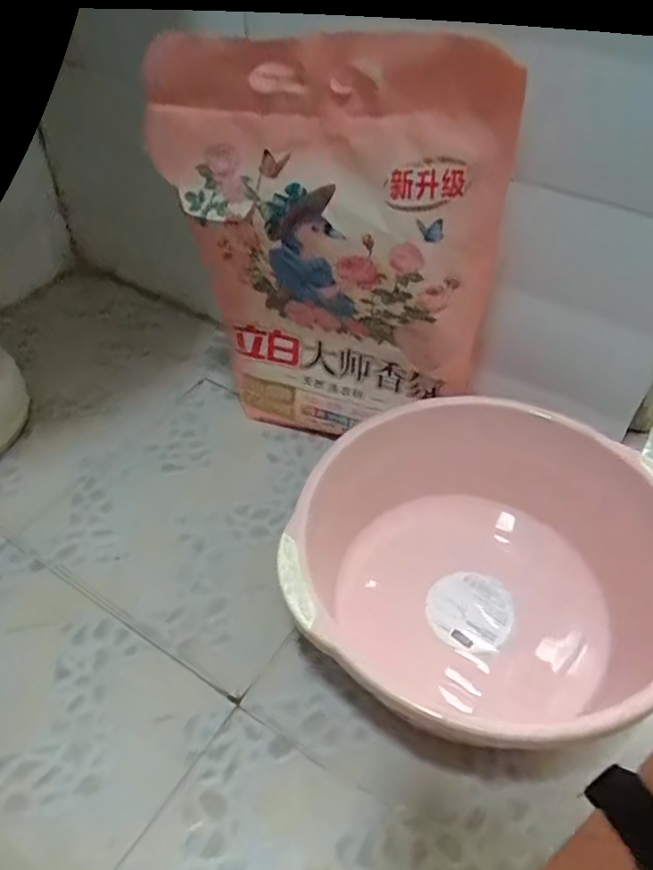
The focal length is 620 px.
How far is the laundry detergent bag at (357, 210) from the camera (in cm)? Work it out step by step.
Edge pixels: (334, 33), (334, 436)
Physical size ≈ 37.3 cm
Size in the image = 436 − 33 = 403 px
Distance = focal length × physical size ÷ size in the image = 620 × 37.3 ÷ 403 = 57.4 cm
